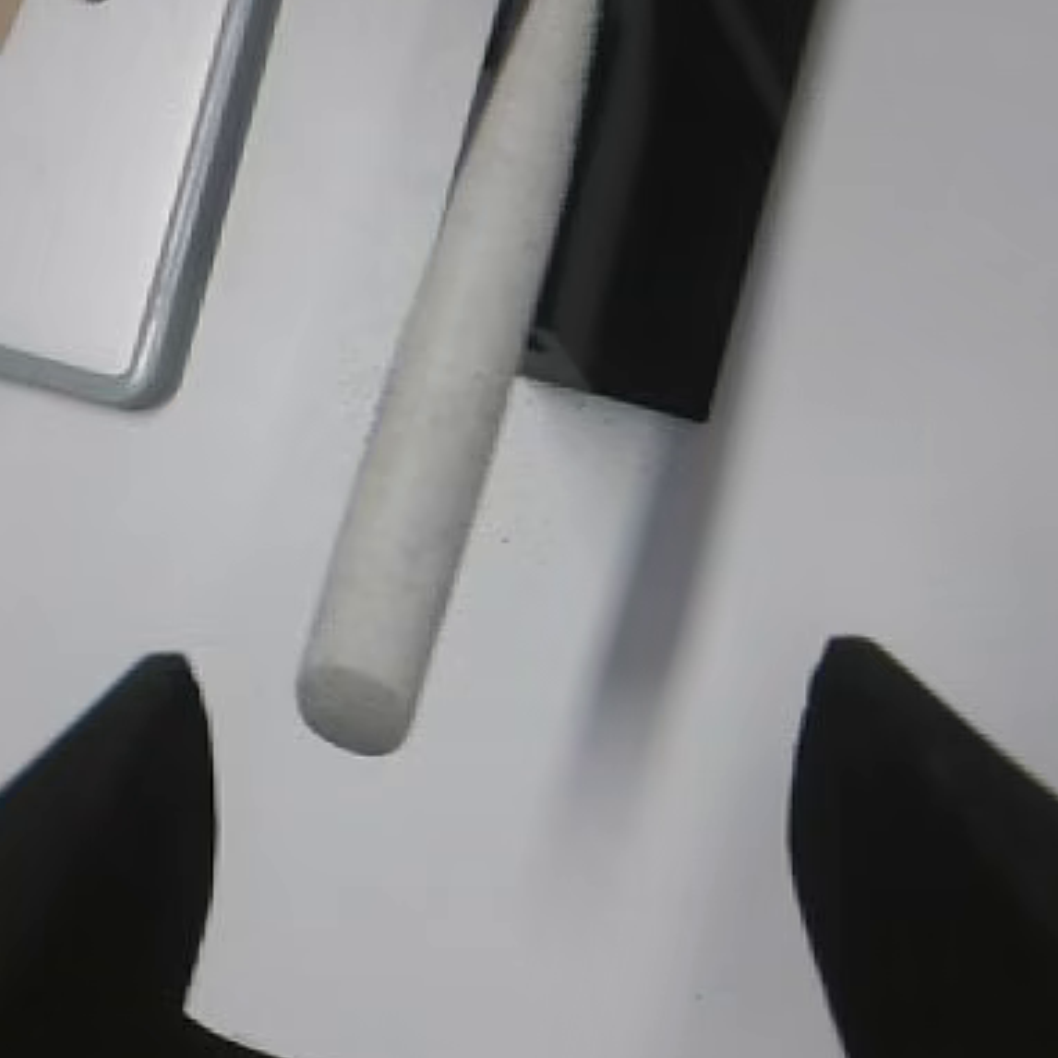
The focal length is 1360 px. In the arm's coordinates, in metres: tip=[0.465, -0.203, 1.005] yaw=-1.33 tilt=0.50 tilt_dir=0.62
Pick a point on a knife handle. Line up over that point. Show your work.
Knife handle: at (447, 450)
Where the gripper would land: (663, 598)
Offset right in the image ≈ -0.022 m
Offset up in the image ≈ 0.030 m
Image right, in the arm's axes = (cos(yaw), sin(yaw)) = (cos(-1.33), sin(-1.33)) = (0.238, -0.971)
Image up, in the arm's axes = (-sin(yaw), cos(yaw)) = (0.971, 0.238)
Move = offset right · image right + offset up · image up = -0.022 · (0.238, -0.971) + 0.030 · (0.971, 0.238) = (0.024, 0.029) m
Goal = tip + move = (0.465, -0.203) + (0.024, 0.029) = (0.489, -0.174) m
Length of the move = √(0.024² + 0.029²) = 0.038 m
Already lined up (within 0.02 m)? 0.038 ≥ 0.02, so no
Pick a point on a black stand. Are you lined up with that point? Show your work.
Black stand: at (696, 134)
Where the gripper would land: (663, 598)
Offset right in the image ≈ 0.009 m
Offset up in the image ≈ 0.115 m
Image right, in the arm's axes = (cos(yaw), sin(yaw)) = (cos(-1.33), sin(-1.33)) = (0.238, -0.971)
Image up, in the arm's axes = (-sin(yaw), cos(yaw)) = (0.971, 0.238)
Move = offset right · image right + offset up · image up = 0.009 · (0.238, -0.971) + 0.115 · (0.971, 0.238) = (0.114, 0.019) m
Goal = tip + move = (0.465, -0.203) + (0.114, 0.019) = (0.579, -0.184) m
Length of the move = √(0.114² + 0.019²) = 0.116 m
Lined up (within 0.02 m)? 0.116 ≥ 0.02, so no
